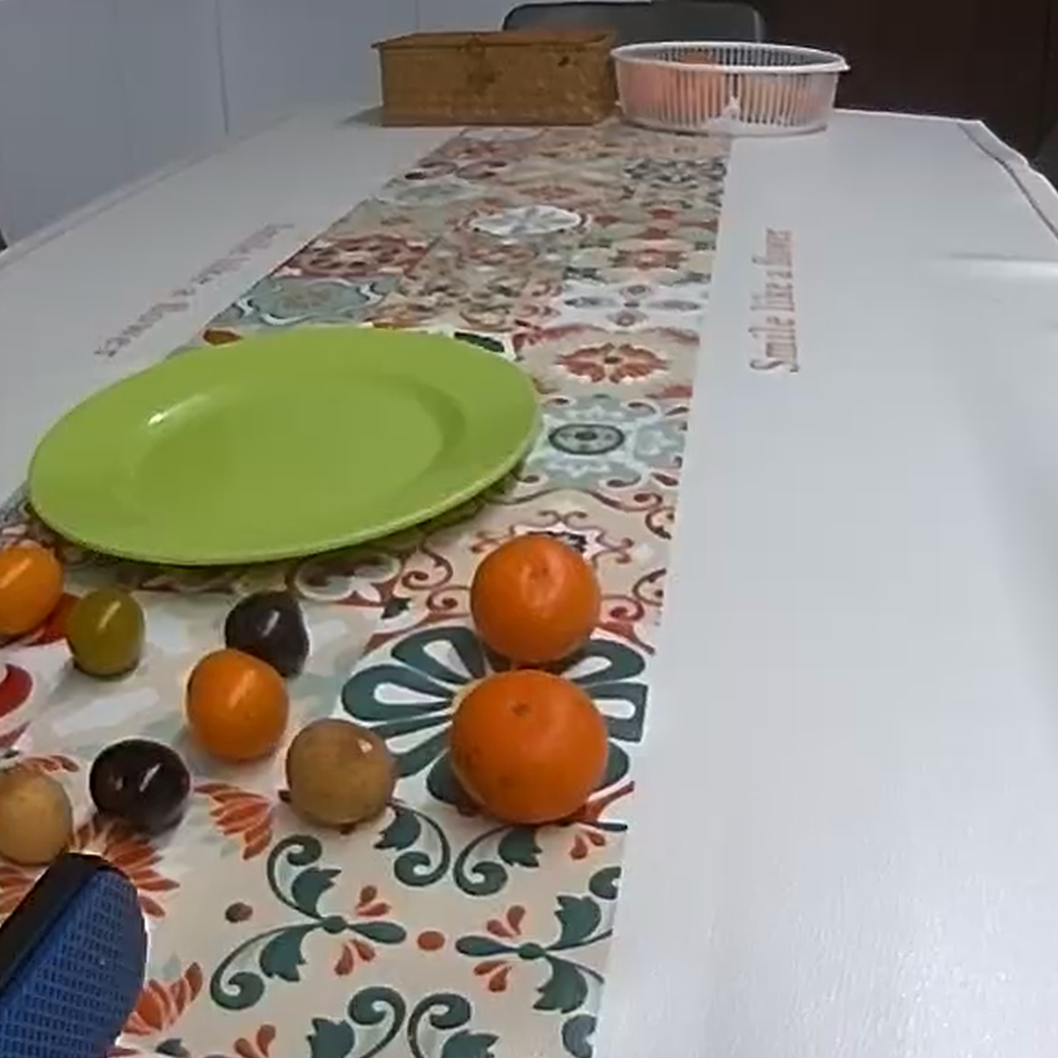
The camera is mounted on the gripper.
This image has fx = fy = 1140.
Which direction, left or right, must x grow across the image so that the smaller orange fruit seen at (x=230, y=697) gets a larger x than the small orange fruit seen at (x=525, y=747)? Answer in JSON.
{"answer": "left"}
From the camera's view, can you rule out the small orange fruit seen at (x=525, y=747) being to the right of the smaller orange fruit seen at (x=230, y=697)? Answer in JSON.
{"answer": "no"}
